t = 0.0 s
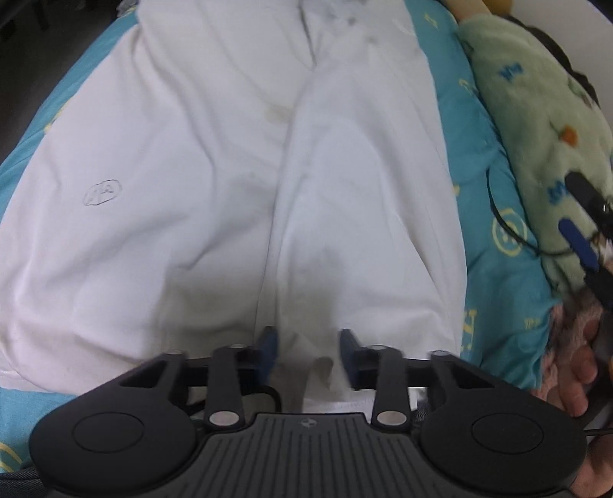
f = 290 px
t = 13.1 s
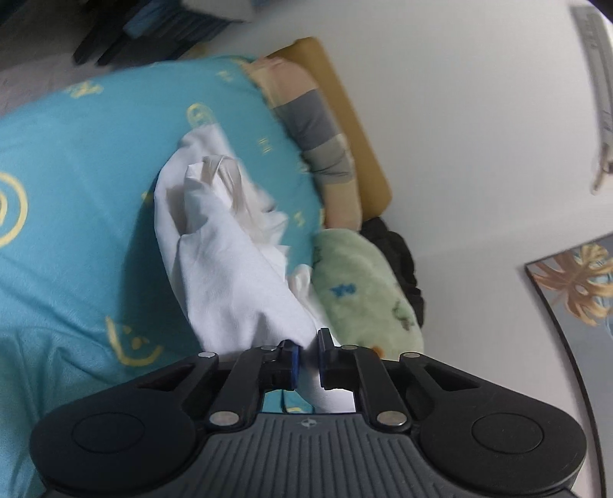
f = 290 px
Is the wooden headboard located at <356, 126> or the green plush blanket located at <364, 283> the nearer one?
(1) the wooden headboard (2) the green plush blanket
(2) the green plush blanket
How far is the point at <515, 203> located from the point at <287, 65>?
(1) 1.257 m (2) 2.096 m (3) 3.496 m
(1) 1.257 m
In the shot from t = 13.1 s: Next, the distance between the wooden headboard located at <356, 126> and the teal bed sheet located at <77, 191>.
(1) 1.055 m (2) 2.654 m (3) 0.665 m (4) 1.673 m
(1) 1.055 m
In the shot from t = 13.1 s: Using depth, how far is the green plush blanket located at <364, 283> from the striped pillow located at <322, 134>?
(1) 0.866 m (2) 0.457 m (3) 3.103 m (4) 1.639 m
(2) 0.457 m
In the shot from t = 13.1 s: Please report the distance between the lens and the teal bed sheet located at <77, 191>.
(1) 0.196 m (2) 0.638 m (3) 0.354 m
(1) 0.196 m
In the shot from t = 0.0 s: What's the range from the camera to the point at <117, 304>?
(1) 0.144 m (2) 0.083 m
(1) 0.144 m
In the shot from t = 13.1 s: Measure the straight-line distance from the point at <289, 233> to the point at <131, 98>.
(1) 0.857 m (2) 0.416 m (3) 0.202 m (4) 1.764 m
(2) 0.416 m
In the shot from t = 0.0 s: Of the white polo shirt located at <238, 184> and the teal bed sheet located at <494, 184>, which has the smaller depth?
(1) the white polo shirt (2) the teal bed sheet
(1) the white polo shirt
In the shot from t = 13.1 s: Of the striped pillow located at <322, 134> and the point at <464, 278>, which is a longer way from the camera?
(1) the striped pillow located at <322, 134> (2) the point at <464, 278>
(2) the point at <464, 278>
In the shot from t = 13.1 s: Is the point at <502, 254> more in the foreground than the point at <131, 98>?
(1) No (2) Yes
(1) No
